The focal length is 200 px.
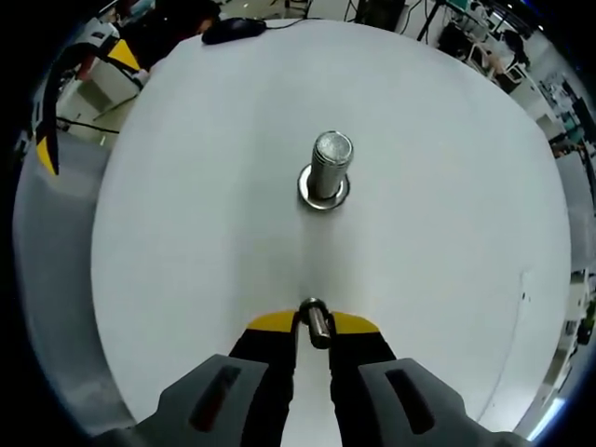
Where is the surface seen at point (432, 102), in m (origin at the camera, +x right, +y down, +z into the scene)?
(0.158, -0.156, 0.172)

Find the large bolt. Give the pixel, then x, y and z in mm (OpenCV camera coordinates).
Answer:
(327, 167), at (10, -27, 86)

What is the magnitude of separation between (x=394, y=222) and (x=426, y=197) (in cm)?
4.2

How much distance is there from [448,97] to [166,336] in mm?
433

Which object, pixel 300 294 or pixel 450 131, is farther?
pixel 450 131

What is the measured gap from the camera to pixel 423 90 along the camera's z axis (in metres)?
0.175

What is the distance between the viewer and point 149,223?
0.139m

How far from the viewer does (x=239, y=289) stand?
5.24 inches

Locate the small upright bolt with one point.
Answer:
[315, 321]

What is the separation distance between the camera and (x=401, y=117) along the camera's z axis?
163 mm

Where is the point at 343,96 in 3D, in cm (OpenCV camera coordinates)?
(3.8, -13.2, 16.5)

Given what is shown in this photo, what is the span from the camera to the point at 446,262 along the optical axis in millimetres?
139

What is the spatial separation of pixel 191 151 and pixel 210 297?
0.129m

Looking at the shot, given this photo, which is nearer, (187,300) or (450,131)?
(187,300)

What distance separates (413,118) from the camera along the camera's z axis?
0.538ft

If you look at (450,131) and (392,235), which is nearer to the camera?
(392,235)

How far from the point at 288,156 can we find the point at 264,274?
9.2 centimetres

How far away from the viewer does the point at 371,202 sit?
146 mm

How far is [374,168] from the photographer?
0.497 feet
